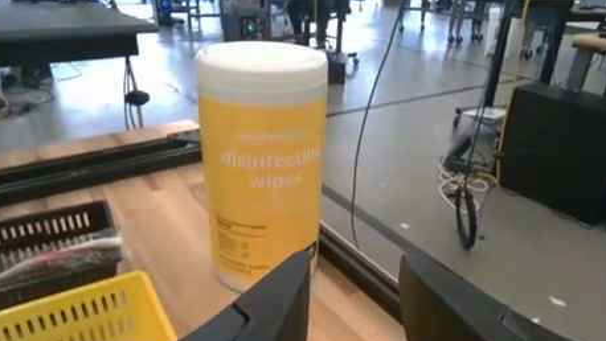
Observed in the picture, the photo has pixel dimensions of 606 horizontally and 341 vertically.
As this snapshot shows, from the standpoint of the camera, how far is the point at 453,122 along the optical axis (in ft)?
11.373

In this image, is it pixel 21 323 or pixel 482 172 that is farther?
pixel 482 172

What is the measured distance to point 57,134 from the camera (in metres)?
2.753

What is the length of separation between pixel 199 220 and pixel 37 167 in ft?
0.811

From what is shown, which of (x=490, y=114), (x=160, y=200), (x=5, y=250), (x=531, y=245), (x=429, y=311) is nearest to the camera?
(x=429, y=311)

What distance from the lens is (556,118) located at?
6.954 ft

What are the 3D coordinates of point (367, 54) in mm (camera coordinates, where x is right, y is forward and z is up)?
(818, 5476, 1451)

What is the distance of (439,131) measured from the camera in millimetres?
3279

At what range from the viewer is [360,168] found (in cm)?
267.0

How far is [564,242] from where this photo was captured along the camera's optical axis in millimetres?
1985

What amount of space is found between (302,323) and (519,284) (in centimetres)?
189.7

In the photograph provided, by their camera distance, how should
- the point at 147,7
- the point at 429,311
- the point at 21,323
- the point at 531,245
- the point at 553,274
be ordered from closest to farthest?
the point at 429,311, the point at 21,323, the point at 553,274, the point at 531,245, the point at 147,7

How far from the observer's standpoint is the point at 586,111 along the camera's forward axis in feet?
6.591

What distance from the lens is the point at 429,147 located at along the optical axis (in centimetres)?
298.0

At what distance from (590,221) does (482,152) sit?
0.807 m

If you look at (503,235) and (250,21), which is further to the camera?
(250,21)

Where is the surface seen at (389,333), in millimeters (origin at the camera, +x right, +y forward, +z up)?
(76, 363, -143)

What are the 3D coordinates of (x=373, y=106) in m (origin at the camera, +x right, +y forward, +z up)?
(0.624, 3.770, 0.555)

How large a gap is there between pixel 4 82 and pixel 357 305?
4267 millimetres

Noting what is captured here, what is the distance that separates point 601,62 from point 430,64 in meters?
2.521

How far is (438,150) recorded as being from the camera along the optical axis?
2958 millimetres

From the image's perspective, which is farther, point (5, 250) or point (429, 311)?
point (5, 250)

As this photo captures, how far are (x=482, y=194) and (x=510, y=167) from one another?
0.933ft
